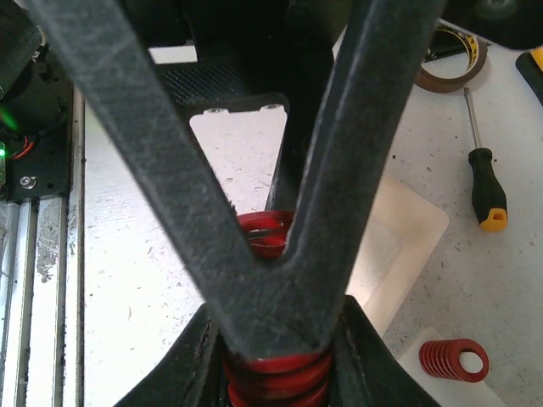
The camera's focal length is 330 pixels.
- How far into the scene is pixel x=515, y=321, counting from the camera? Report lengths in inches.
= 12.4
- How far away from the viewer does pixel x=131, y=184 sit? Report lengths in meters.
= 0.350
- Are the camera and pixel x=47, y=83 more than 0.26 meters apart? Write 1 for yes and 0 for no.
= 1
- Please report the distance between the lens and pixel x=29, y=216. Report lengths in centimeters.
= 33.1
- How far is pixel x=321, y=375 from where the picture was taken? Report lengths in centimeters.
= 7.7
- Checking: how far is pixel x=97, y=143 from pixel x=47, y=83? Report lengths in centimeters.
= 10.0
